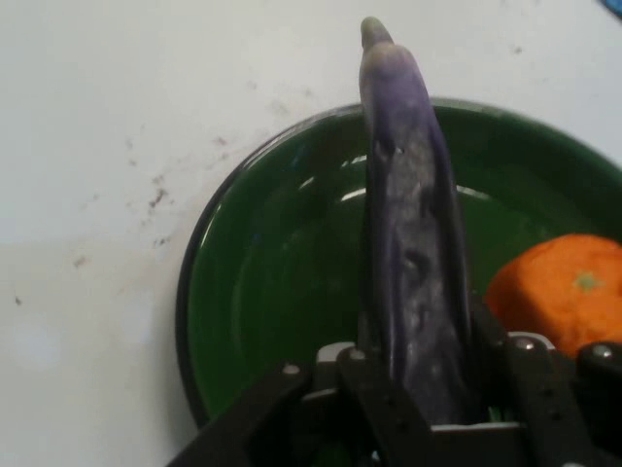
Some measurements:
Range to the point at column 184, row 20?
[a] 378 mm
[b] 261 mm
a
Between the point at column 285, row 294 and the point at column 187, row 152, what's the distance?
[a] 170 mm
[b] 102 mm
b
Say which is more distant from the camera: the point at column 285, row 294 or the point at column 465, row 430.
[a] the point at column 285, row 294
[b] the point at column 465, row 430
a
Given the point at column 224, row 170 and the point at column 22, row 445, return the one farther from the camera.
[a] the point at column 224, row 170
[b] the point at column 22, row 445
a
